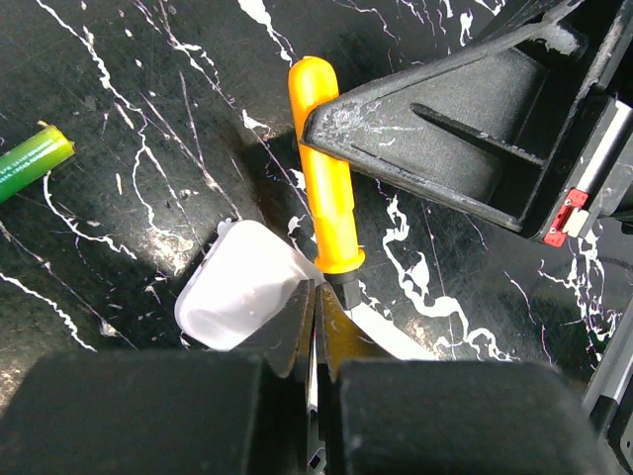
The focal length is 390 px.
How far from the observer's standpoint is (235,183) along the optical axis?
0.158 meters

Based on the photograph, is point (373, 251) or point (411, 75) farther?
point (373, 251)

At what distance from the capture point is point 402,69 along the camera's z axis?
0.665 ft

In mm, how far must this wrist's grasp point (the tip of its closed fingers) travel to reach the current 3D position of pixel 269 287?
17

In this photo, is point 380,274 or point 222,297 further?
point 380,274

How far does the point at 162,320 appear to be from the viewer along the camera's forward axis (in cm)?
14.5

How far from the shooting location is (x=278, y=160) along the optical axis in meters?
0.168

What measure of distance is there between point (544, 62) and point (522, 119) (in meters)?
0.019

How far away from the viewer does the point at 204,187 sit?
15.2cm

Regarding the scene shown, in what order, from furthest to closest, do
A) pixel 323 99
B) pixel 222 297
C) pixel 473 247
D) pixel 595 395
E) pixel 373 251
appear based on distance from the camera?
pixel 595 395, pixel 473 247, pixel 373 251, pixel 222 297, pixel 323 99

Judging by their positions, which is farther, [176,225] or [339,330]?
[176,225]

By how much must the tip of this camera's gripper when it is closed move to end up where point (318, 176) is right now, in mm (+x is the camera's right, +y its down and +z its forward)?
(2, -41, -20)

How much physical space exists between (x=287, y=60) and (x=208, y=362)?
163 mm

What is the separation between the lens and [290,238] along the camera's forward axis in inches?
6.74

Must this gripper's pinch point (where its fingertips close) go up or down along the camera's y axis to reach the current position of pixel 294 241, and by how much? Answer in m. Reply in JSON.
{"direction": "up", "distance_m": 0.019}

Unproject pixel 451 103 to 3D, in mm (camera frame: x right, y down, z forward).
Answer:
(45, -46, 128)

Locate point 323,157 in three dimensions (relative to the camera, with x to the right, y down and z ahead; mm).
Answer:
(2, -27, 127)

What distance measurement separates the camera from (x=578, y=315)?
0.299 m

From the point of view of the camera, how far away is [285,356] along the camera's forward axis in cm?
7.6

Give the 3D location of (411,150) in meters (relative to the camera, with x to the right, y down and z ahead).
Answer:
(0.031, -0.030, 0.127)

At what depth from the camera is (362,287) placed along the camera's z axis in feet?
0.629

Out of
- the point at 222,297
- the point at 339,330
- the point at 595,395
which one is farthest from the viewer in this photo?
the point at 595,395

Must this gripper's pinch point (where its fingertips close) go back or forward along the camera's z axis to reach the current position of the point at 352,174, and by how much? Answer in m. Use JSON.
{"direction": "forward", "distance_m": 0.038}

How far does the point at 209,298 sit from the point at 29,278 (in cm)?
5.7

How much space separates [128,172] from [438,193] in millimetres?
109

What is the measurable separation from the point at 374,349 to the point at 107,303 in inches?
3.99

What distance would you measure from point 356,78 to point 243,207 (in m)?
0.087
